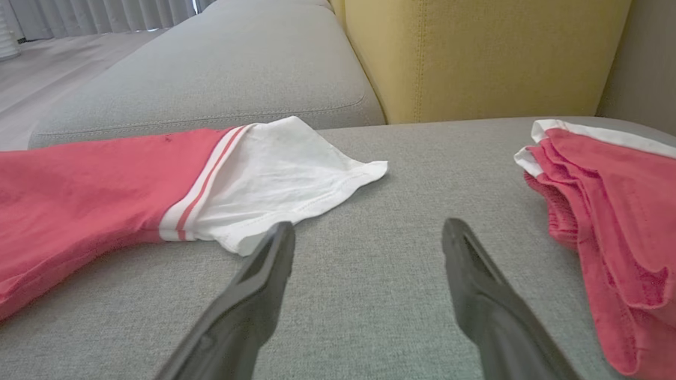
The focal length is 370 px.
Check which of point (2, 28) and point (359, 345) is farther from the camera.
Point (2, 28)
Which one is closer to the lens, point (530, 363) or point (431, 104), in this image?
Point (530, 363)
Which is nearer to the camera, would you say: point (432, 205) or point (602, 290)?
Point (602, 290)
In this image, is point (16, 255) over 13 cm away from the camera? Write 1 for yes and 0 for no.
1
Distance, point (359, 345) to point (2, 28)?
About 375.7 cm
